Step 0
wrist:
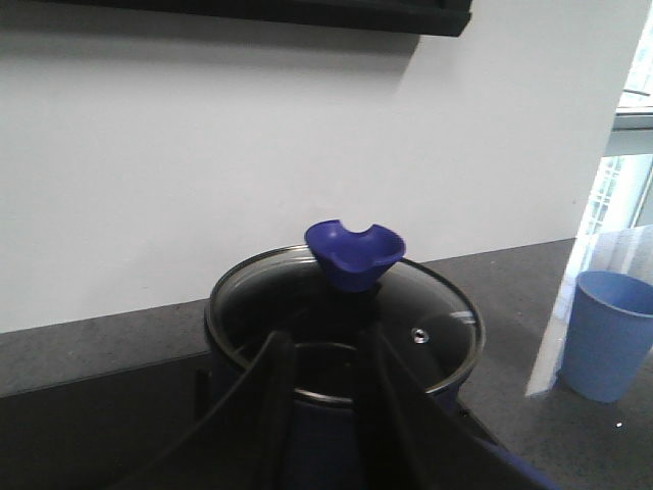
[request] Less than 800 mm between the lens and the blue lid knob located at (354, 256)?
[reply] Yes.
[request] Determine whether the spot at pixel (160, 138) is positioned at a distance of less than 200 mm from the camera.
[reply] No.
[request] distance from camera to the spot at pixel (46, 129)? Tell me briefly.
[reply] Roughly 433 mm from the viewpoint.
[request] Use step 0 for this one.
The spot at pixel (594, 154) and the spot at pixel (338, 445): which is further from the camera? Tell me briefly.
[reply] It would be the spot at pixel (594, 154).
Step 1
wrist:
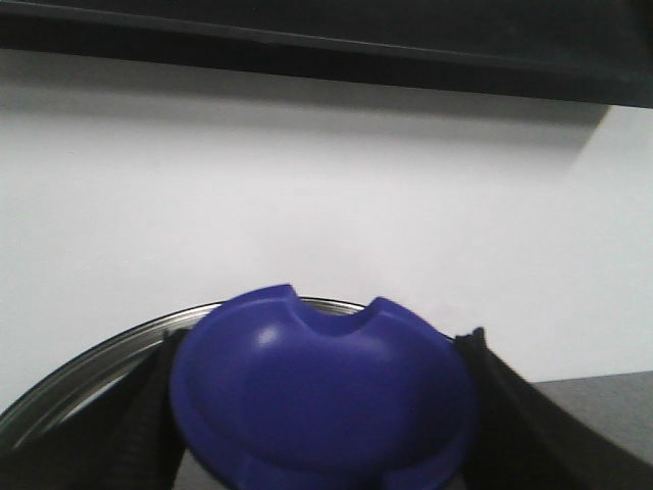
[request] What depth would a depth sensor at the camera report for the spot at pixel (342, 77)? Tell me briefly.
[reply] 299 mm or so.
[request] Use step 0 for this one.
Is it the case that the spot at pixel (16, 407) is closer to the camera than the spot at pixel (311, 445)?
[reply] No.
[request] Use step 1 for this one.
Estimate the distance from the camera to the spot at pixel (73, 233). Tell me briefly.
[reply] It's 355 mm away.
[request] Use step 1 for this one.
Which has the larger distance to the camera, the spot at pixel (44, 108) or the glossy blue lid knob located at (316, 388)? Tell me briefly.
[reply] The spot at pixel (44, 108) is more distant.
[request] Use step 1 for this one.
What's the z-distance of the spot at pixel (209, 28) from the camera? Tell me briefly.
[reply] Around 264 mm.
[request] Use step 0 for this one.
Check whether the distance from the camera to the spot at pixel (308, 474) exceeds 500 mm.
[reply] No.
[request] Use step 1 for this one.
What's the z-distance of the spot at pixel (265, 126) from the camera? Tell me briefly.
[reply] Approximately 360 mm.
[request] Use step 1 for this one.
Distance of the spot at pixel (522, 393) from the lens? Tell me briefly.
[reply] Roughly 87 mm from the viewpoint.
